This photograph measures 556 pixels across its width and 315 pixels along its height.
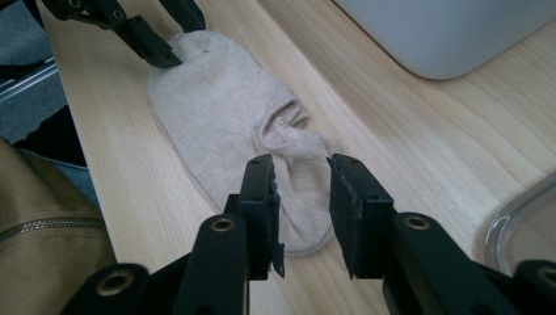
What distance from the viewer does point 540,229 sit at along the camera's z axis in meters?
0.147

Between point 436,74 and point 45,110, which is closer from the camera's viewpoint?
point 436,74

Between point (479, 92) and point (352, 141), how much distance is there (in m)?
0.086

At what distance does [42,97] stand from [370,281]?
4.794 feet

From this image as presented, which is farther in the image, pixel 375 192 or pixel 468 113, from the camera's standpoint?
pixel 468 113

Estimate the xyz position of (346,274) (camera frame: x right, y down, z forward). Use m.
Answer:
(0.038, 0.064, 0.155)

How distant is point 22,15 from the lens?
1.344 metres

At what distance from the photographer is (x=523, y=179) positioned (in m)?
0.159

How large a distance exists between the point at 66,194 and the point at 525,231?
1.090 feet

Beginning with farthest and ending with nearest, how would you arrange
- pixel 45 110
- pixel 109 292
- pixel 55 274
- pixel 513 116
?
pixel 45 110
pixel 55 274
pixel 513 116
pixel 109 292

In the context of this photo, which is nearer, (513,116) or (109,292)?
(109,292)

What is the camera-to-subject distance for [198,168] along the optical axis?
184mm

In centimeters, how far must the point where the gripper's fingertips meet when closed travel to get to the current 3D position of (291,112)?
7.8

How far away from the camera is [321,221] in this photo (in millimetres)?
167

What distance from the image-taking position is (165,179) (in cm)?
19.2

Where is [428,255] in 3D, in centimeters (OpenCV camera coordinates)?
(3.0, 2.0, 5.7)

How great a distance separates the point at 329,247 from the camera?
6.37 inches

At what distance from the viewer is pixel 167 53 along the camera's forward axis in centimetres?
19.9

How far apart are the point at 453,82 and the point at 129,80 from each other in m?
0.237

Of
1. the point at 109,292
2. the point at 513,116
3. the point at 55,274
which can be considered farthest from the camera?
the point at 55,274

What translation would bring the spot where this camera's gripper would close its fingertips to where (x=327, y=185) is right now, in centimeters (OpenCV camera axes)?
(2.1, 1.1, 6.0)

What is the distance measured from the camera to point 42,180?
0.799 ft

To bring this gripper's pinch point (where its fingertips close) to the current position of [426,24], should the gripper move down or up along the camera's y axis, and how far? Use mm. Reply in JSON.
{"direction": "up", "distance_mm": 76}

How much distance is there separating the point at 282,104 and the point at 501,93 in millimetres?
137

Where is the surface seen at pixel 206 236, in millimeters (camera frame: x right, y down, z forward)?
(-17, 19, 67)

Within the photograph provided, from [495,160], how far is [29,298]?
304 millimetres

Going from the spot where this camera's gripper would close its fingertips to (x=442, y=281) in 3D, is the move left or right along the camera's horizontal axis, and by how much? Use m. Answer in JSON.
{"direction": "right", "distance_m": 0.020}
